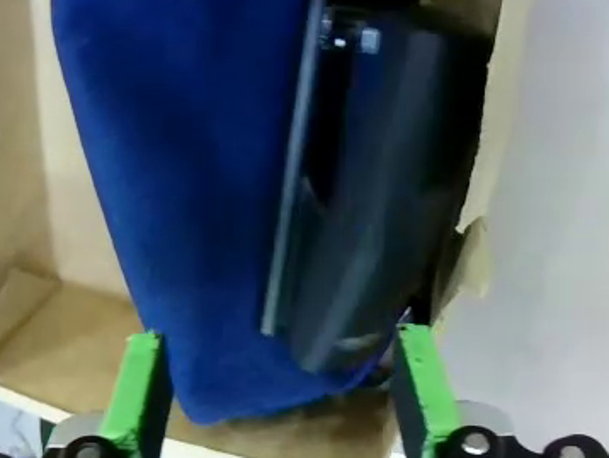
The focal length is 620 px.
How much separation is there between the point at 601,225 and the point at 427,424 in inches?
6.29

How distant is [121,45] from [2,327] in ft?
0.560

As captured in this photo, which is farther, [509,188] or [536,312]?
[536,312]

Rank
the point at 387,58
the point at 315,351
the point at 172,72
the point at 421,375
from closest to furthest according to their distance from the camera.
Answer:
1. the point at 421,375
2. the point at 387,58
3. the point at 172,72
4. the point at 315,351

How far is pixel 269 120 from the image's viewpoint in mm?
187

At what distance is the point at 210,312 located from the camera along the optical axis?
0.206 m

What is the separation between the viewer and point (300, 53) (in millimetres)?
177

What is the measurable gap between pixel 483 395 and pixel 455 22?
20.1 centimetres

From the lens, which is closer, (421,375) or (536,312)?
(421,375)

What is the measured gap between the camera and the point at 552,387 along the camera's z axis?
281mm

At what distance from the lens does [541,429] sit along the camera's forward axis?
0.976 feet

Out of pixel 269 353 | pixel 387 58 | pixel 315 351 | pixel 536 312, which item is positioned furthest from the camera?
pixel 536 312

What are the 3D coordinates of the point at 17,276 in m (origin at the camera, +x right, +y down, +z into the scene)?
(-0.137, 0.024, 0.275)

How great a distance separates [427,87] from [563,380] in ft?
0.637

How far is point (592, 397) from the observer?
0.917 feet

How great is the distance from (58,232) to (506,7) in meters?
0.247

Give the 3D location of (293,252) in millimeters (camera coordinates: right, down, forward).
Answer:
(-3, 7, 194)

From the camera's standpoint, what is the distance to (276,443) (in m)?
0.244

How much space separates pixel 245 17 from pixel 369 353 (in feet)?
0.360

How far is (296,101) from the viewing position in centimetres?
17.5

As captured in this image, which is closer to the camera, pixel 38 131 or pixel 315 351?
pixel 315 351

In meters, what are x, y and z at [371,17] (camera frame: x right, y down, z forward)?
(0.018, -0.055, 0.155)

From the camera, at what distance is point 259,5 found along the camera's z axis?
17.0 cm
